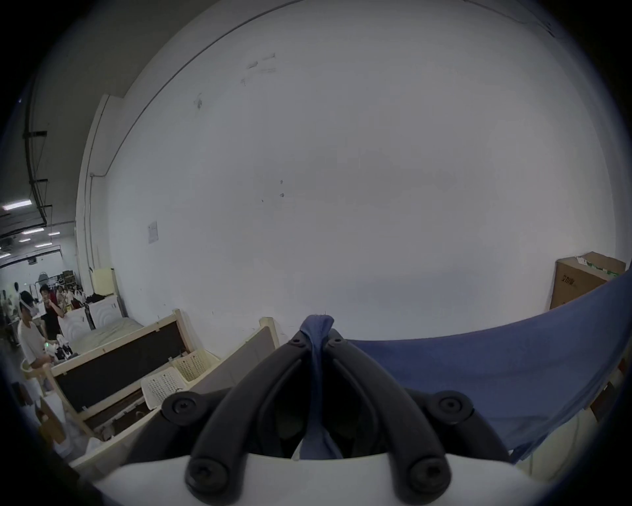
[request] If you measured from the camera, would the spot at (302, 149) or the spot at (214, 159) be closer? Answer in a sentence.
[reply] Of the spot at (302, 149) and the spot at (214, 159), the one in front from the camera's view is the spot at (302, 149).
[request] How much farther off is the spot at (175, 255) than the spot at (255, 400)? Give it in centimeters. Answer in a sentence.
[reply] With the spot at (255, 400) set to zero depth, the spot at (175, 255) sits at 103.9 centimeters.
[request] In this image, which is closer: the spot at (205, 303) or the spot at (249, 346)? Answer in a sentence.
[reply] Comparing the spot at (205, 303) and the spot at (249, 346), the smaller distance from the camera belongs to the spot at (249, 346).
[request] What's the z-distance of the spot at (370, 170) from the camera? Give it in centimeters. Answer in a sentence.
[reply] The estimated depth of the spot at (370, 170) from the camera is 64.2 centimeters.
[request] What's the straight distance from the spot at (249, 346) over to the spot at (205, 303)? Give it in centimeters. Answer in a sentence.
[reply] A straight line from the spot at (249, 346) to the spot at (205, 303) would be 56.7 centimeters long.
